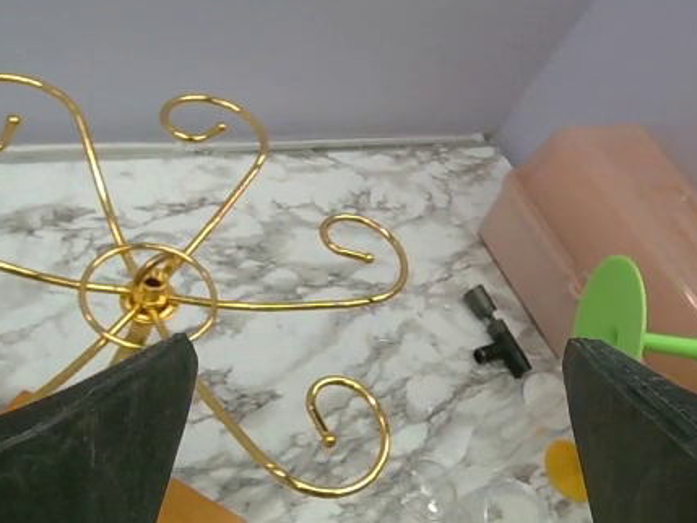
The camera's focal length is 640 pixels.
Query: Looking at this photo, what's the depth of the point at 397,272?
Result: 813 millimeters
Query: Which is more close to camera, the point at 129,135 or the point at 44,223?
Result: the point at 44,223
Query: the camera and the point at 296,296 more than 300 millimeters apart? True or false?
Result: true
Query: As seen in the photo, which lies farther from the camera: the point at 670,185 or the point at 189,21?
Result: the point at 670,185
